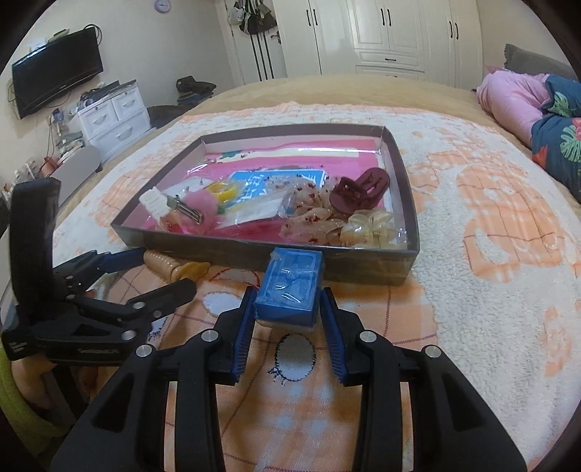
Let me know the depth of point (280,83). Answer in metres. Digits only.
1.042

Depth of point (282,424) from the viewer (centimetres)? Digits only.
8.8

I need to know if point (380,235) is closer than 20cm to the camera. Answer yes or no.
yes

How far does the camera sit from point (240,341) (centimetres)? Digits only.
7.5

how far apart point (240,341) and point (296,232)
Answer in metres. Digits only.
0.094

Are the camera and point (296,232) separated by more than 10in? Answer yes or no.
no

